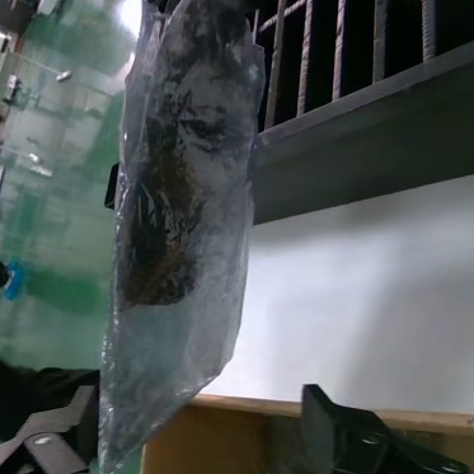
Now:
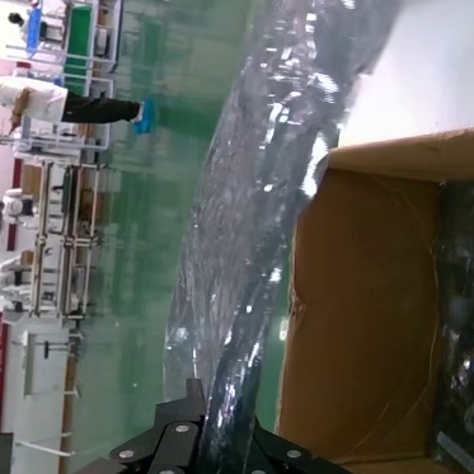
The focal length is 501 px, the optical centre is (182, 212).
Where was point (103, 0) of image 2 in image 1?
out of view
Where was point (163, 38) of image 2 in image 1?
[40, 210]
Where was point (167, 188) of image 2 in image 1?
[25, 364]
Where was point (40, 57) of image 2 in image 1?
out of view
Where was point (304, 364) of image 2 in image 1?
out of view
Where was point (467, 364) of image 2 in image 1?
out of view
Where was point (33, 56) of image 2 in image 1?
out of view
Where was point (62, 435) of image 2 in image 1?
out of view
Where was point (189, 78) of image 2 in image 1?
[62, 253]
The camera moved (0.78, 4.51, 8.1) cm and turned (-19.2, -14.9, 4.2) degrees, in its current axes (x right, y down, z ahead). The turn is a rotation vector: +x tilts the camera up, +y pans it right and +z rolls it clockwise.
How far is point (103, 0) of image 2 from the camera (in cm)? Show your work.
Same point in image 1: out of view, so can't triangulate
Depth ≈ 570.2 cm
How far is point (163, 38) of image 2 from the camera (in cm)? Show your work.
Same point in image 1: (40, 210)
Lens distortion: small
Corrected for the turn = (40, 210) rotated by (19.2, 14.9, -4.2) degrees = (165, 44)
Shift in y = 44 - 38 = 6 px, too small to triangulate
Depth ≈ 412.4 cm
